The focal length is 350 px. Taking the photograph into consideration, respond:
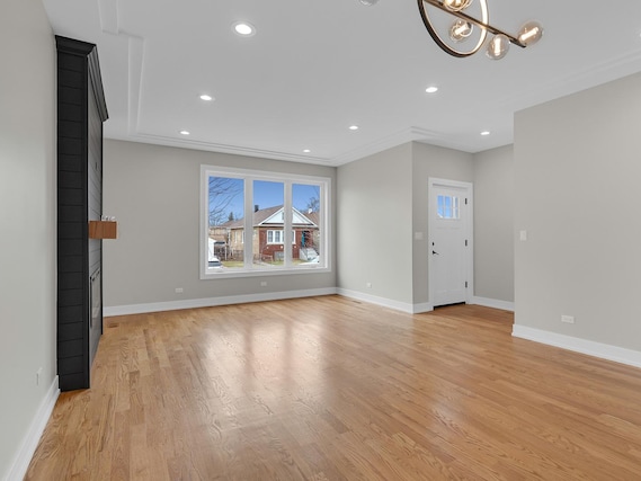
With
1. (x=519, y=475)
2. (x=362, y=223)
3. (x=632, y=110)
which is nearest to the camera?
(x=519, y=475)

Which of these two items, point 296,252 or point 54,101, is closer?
point 54,101

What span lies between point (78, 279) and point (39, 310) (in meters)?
0.58

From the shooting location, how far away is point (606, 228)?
130 inches

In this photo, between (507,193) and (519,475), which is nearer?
(519,475)

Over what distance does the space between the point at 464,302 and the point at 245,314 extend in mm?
3846

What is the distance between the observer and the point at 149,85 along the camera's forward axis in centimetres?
370

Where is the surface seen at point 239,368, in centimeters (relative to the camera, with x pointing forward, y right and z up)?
(325, -74, -118)

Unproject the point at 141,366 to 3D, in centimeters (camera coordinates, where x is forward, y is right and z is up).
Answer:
(335, -167, -118)

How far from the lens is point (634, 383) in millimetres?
2724

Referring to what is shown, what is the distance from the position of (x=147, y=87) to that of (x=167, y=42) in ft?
3.40

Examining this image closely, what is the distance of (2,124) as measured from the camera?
1673 millimetres

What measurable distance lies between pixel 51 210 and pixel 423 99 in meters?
3.68

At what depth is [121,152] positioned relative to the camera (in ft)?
18.3

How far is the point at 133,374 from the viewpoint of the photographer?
3157mm

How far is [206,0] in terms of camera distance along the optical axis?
2378 millimetres

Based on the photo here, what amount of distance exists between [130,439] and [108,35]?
2.93 m

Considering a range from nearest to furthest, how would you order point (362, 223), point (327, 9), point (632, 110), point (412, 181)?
point (327, 9), point (632, 110), point (412, 181), point (362, 223)

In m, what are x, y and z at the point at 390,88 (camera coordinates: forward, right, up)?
(3.69, 0.75, 1.61)

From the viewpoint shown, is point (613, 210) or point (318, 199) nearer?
point (613, 210)

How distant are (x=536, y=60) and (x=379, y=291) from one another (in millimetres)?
4098

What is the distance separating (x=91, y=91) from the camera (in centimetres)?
337

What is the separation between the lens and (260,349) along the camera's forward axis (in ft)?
12.4
